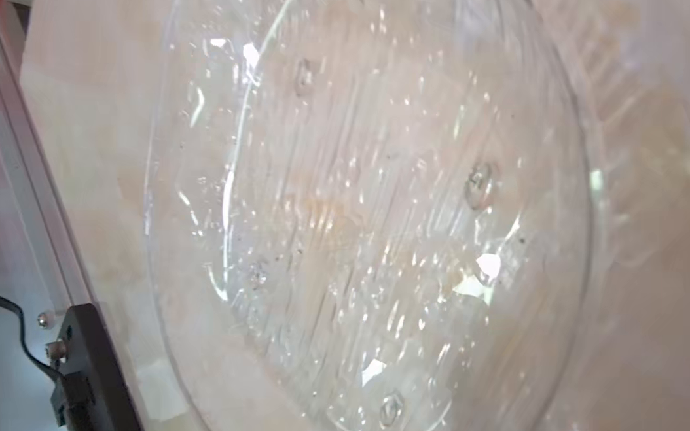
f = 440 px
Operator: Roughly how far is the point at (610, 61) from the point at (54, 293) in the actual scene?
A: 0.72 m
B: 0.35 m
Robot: B
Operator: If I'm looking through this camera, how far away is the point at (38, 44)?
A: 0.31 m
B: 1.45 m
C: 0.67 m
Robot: A
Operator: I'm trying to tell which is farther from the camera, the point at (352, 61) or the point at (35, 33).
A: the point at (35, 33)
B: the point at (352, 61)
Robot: A
